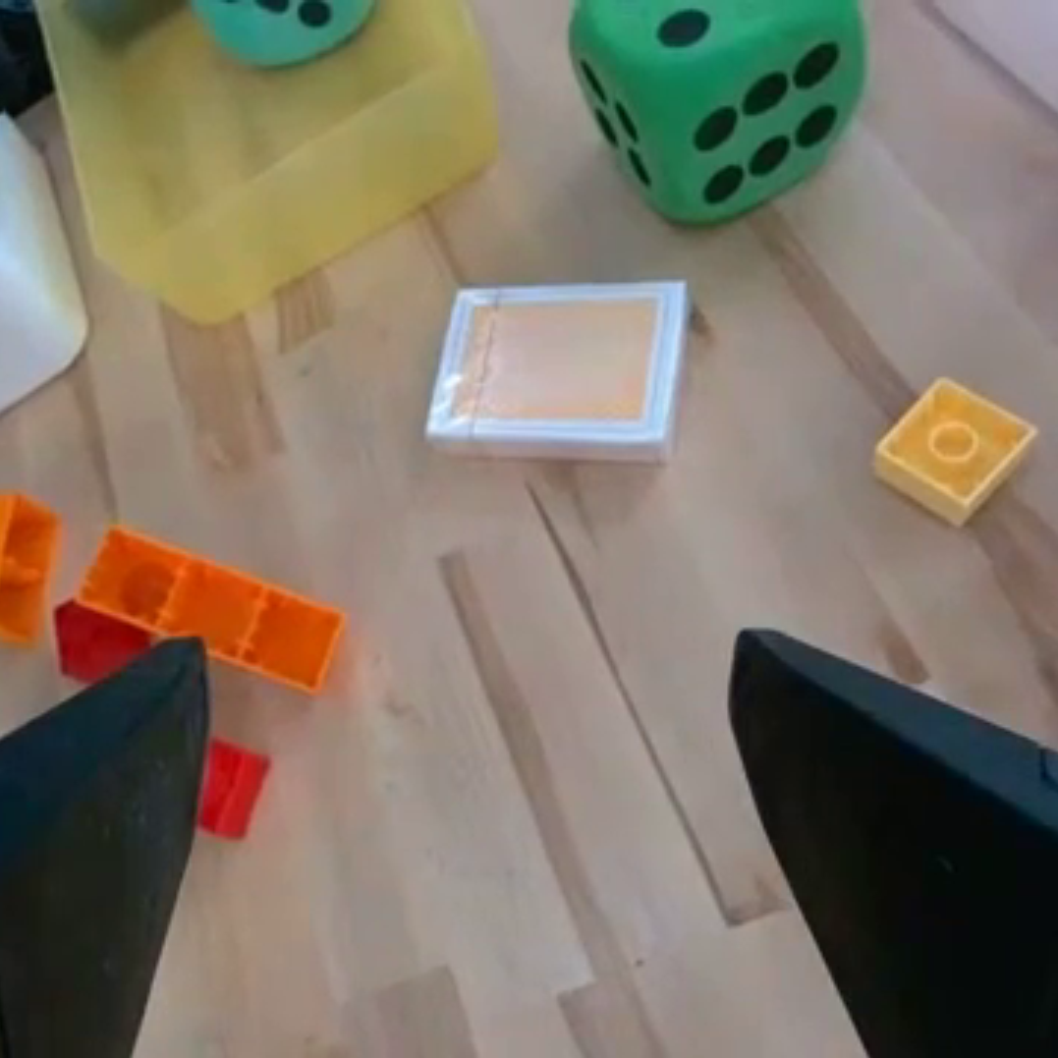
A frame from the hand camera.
**Question:** Would light from a torch held at the long orange block at (269,632) have to travel right or left across the picture to reach the red block at (98,643)? Format: JSON
**Answer:** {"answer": "left"}

**Question:** In the camera view, does sliding the long orange block at (269,632) away from the yellow block at (956,443) mean moving it right or left? Format: JSON
**Answer:** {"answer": "left"}

**Question:** Would you be wrong to say the red block at (98,643) is in neither the centre nor the right of the picture? Format: JSON
**Answer:** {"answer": "no"}

